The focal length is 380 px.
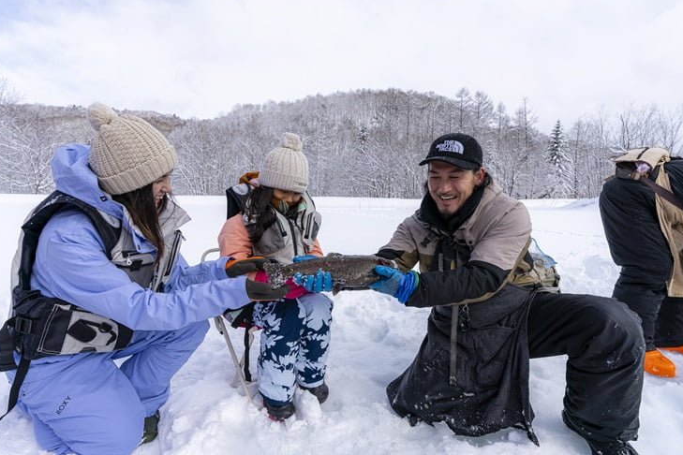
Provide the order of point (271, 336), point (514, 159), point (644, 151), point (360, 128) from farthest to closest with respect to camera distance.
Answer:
point (360, 128) → point (514, 159) → point (644, 151) → point (271, 336)

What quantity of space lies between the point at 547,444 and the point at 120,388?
7.74 feet

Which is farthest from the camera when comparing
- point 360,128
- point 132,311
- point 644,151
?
point 360,128

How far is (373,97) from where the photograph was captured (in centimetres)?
6823

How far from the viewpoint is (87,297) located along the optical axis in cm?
185

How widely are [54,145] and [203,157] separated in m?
12.2

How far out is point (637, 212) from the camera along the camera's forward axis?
2926mm

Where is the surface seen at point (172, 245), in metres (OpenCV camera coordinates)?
(-1.07, 0.12, 2.36)

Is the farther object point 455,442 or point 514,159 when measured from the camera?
point 514,159

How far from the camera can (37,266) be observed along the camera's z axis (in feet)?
6.41

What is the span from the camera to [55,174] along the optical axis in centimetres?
192

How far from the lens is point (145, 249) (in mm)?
2162

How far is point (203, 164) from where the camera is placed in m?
36.2

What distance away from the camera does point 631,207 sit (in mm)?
2938

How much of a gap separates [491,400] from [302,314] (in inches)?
47.7

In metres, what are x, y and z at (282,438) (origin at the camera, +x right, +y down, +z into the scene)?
(-0.34, 1.21, 2.16)

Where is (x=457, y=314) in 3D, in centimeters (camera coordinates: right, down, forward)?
(68, 51, 224)

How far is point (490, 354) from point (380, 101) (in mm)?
67300

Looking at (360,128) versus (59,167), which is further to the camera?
(360,128)

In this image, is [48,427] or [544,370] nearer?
[48,427]

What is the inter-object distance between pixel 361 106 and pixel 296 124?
1769 cm

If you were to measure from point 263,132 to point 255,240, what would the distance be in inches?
1678

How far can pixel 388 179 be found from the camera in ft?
122
